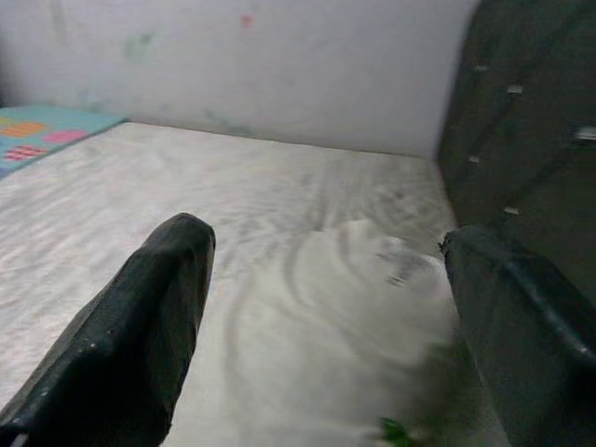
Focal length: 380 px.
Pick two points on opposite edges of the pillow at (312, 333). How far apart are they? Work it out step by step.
Actual size ≈ 31.2 cm
Edges: (210, 333), (454, 333)
Size in the image = 454 − 210 = 244 px
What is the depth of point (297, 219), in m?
0.942
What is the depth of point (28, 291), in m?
0.685
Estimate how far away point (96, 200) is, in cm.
96.9
